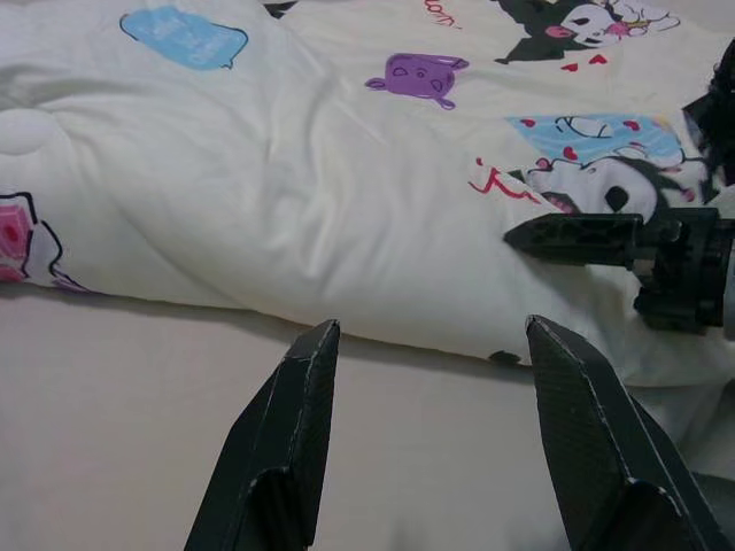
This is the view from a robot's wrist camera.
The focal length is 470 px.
Question: How far is pixel [433, 99] from me, looking through this camera?
Options: 1046 mm | 478 mm | 707 mm | 1548 mm
Answer: 478 mm

Question: depth of pixel [438, 181]
Options: 291 mm | 157 mm
Answer: 291 mm

Question: Could you work out the distance between pixel [306, 286] and pixel [438, 181]?
Options: 107 mm | 368 mm | 199 mm | 681 mm
Answer: 107 mm

Question: Please report the distance between the lens and pixel [229, 117].
Options: 138 mm | 286 mm | 67 mm
Answer: 286 mm

Question: Let me know the depth of pixel [671, 63].
Options: 348 mm | 582 mm
Answer: 582 mm

Question: Which is at a greater distance from the camera, pixel [306, 286] or pixel [144, 52]?
Options: pixel [306, 286] | pixel [144, 52]
Answer: pixel [144, 52]

Question: How far back from the lens is pixel [629, 233]?
Options: 400 mm | 87 mm | 240 mm | 145 mm
Answer: 240 mm

